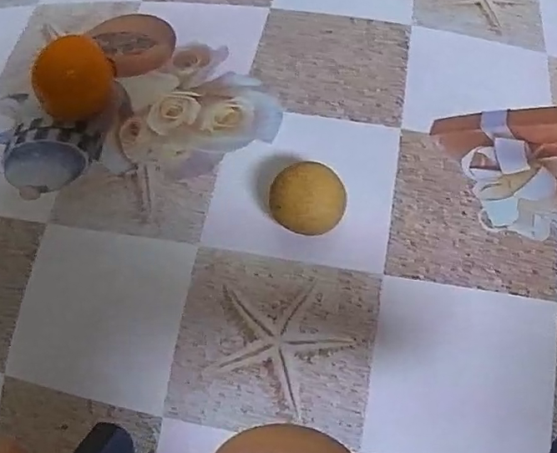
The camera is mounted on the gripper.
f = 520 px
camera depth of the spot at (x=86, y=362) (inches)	6.6
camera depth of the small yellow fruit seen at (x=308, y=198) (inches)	6.5
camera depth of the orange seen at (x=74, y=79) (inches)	7.3
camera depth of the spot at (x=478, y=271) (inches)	6.8
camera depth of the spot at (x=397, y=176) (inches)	7.4
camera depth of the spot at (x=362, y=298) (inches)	6.7
